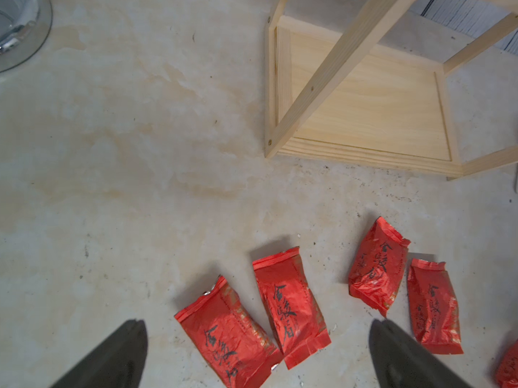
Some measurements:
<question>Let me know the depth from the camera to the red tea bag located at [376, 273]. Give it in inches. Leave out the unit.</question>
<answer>10.6</answer>
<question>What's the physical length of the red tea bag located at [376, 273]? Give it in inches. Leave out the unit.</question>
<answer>3.7</answer>
